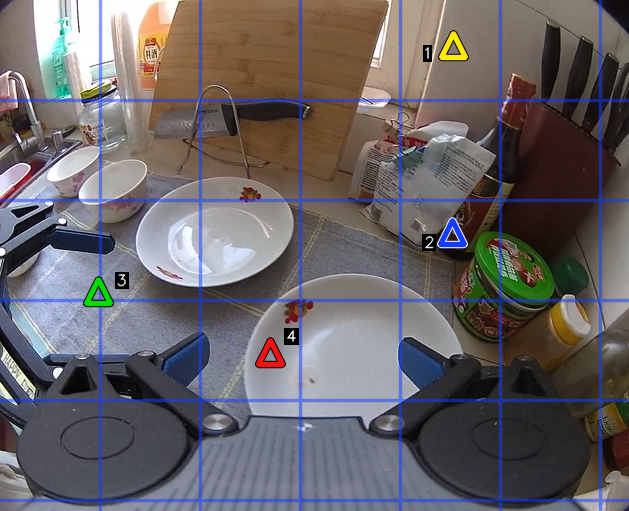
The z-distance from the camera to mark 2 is 12.9 in.
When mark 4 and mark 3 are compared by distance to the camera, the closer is mark 4.
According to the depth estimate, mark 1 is 10.0 in from the camera.
